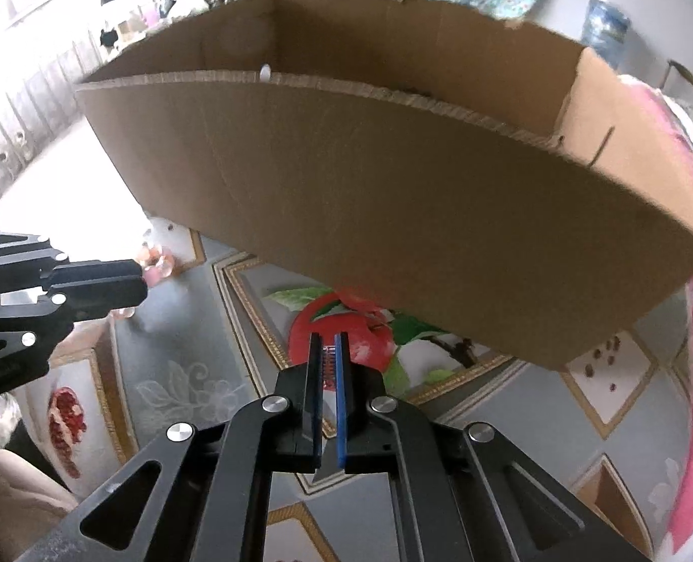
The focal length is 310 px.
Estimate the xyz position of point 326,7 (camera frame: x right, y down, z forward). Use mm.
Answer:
(-16, -246, 199)

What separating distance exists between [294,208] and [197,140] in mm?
48

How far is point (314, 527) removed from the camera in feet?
0.345

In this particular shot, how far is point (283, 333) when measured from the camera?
0.503 feet

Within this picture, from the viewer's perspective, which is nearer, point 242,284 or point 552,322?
point 552,322

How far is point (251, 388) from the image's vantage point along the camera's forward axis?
5.46 inches

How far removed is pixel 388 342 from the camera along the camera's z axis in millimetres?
150

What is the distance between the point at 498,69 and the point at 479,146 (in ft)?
0.724

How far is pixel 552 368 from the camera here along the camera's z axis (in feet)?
0.442

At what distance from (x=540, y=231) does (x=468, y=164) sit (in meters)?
0.028

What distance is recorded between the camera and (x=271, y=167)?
0.100 meters

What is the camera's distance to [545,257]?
0.079m

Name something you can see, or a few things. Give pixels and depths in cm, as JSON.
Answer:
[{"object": "box", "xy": [401, 218], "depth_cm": 9.6}, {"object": "beads", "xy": [155, 265], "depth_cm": 16.3}]

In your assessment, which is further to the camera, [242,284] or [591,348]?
[242,284]

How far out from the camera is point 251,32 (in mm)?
219

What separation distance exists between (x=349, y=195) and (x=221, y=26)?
0.243 meters

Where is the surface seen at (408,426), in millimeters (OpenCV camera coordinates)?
(16, 36, 71)
